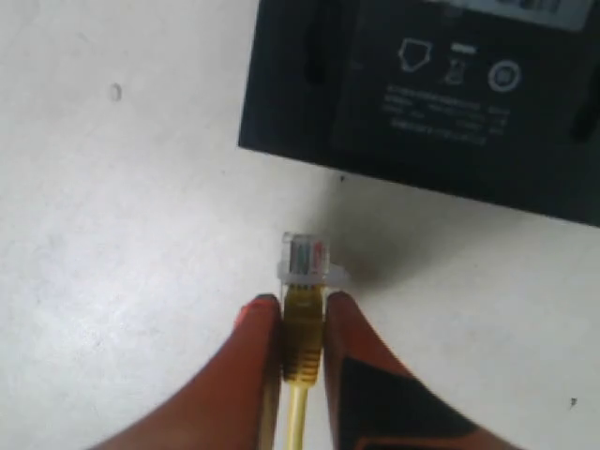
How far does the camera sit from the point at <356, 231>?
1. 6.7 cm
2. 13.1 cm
2.
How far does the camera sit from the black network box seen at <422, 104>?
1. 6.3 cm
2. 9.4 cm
2.
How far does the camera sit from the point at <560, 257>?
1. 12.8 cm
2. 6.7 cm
1.
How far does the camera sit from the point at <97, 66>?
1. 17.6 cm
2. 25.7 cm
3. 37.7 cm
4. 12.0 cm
4.
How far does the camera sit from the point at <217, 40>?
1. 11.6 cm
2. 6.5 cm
1.
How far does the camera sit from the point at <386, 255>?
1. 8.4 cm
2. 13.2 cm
2.
